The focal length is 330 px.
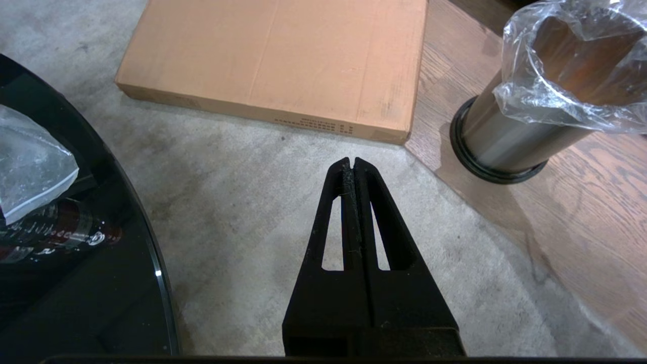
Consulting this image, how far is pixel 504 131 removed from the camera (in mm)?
623

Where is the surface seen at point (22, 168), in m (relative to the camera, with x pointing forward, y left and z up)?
(0.313, 0.284, 0.017)

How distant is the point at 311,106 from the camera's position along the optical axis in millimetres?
748

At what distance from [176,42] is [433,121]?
25.97 inches

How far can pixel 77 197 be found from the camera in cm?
30.7

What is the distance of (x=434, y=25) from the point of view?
0.91 meters

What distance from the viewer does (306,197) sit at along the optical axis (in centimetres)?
76.3

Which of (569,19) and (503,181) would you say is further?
(503,181)

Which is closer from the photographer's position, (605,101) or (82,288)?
(82,288)

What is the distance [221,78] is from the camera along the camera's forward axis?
2.542 ft

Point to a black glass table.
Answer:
(75, 263)

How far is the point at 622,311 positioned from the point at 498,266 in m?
0.26

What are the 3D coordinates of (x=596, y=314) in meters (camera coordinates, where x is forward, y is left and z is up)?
(0.676, -0.561, -0.263)

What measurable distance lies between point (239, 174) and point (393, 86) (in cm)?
41.2

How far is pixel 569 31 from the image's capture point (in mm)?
538

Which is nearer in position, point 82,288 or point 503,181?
point 82,288

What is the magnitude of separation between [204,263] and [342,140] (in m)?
0.42

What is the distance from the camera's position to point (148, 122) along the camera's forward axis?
0.84 m
